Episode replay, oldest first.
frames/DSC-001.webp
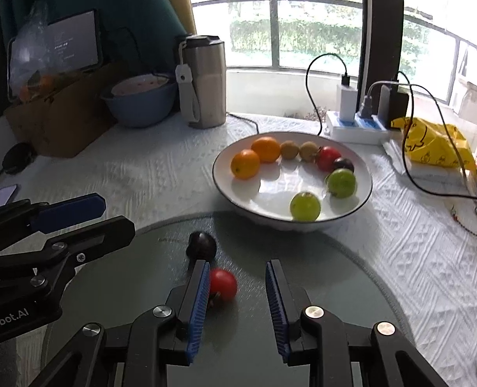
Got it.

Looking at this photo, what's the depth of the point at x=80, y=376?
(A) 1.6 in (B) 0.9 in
A
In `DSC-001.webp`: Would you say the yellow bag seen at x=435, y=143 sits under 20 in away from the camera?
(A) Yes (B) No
A
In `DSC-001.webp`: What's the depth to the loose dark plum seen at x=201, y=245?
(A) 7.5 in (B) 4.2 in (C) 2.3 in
A
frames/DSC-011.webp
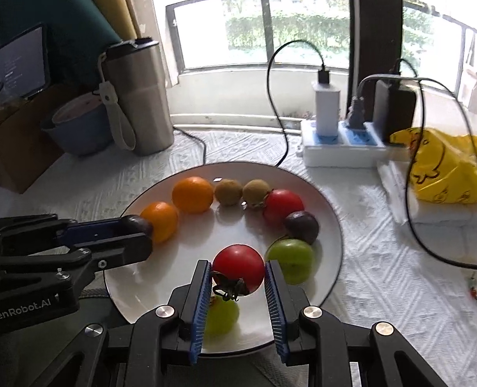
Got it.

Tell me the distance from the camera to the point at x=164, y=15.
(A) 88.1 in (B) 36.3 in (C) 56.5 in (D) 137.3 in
C
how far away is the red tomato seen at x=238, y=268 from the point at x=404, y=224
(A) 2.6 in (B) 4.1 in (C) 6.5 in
C
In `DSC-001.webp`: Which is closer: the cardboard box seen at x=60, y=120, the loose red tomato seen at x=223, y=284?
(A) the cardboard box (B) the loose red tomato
B
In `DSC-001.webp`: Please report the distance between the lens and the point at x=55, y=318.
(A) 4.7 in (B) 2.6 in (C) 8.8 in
B
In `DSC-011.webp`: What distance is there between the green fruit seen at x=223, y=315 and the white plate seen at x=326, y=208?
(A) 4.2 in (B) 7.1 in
A
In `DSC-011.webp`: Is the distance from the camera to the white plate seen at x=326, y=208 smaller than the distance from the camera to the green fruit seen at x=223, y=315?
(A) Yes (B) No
B
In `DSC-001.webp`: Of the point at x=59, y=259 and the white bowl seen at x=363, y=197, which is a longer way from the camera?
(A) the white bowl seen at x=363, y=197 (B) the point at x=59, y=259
A
